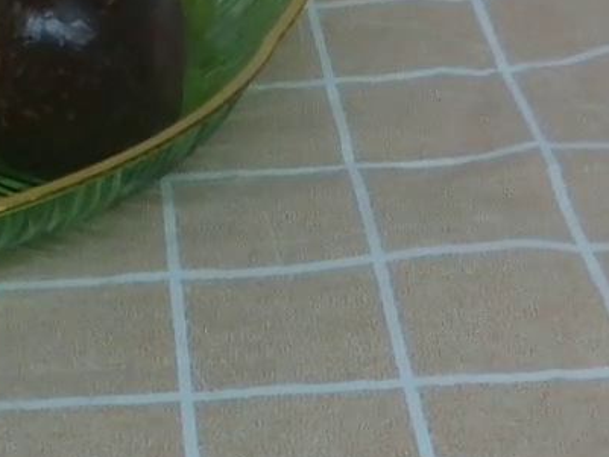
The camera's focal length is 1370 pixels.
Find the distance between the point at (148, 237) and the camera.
Approx. 34 centimetres.
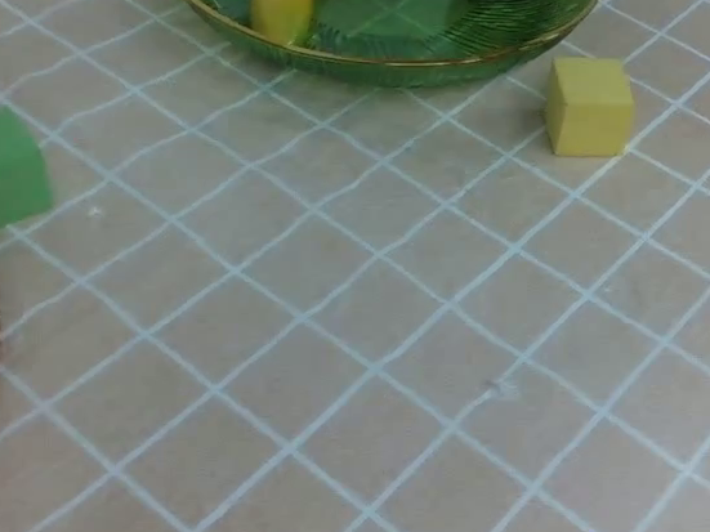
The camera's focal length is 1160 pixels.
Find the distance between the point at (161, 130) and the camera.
Approx. 57 centimetres.
